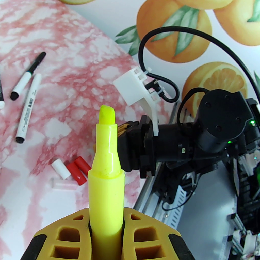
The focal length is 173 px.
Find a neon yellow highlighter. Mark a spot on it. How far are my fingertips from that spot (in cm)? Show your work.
Where the fingertips would meet: at (97, 209), depth ≈ 9.2 cm
Neon yellow highlighter: at (105, 152), depth ≈ 6.9 cm
Forward = object depth - fingertip depth = 6.9 - 9.2 = -2.3 cm
Right of the fingertips ≈ 0.5 cm
Down from the fingertips ≈ -3.7 cm
Straight-line distance = sqrt(forward^2 + right^2 + down^2) = sqrt((-2.3)^2 + 0.5^2 + (-3.7)^2) = 4.4 cm
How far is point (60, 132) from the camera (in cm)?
28.8
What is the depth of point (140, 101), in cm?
22.5
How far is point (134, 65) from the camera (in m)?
0.539
